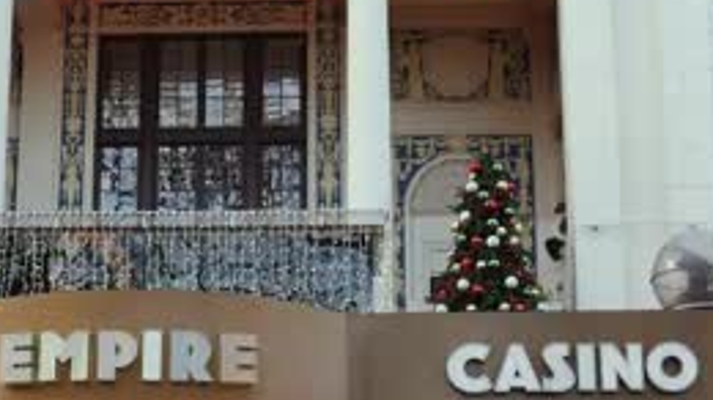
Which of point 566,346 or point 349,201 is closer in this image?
point 566,346

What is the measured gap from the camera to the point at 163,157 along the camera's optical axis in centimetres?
2357

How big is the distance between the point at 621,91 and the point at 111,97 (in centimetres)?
834

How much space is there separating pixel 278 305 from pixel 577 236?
5.41 metres

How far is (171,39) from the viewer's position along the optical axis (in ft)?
79.0

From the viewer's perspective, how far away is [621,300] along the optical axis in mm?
19329

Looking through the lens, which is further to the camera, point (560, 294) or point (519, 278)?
point (560, 294)

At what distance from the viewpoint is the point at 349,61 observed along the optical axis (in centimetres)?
2030

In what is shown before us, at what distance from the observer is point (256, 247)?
1926 cm

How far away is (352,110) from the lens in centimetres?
1994

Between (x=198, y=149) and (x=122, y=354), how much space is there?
8.84 m

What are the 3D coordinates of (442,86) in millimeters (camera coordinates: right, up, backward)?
(1397, 1851, -24203)

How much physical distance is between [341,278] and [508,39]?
713 centimetres

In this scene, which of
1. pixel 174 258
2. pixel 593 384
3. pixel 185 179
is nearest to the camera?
pixel 593 384

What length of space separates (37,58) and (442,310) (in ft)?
29.8

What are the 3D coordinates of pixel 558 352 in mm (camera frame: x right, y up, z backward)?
(2237, -1701, -16379)

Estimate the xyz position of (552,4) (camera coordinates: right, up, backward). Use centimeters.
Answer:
(314, 315, -2417)

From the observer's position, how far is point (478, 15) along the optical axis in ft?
80.1

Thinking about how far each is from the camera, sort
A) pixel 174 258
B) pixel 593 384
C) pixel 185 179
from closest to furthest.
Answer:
pixel 593 384 < pixel 174 258 < pixel 185 179

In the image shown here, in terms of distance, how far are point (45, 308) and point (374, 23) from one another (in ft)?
23.2

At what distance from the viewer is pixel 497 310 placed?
691 inches

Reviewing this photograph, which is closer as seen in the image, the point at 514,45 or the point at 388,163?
the point at 388,163

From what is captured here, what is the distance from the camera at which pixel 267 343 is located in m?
15.6
